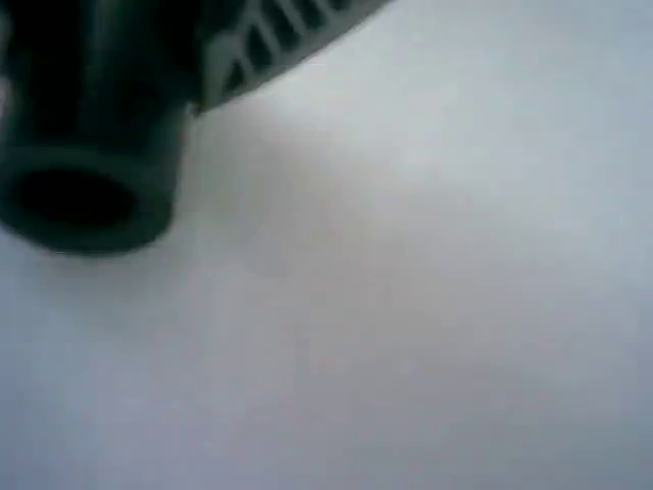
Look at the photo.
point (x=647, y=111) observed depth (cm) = 11.6
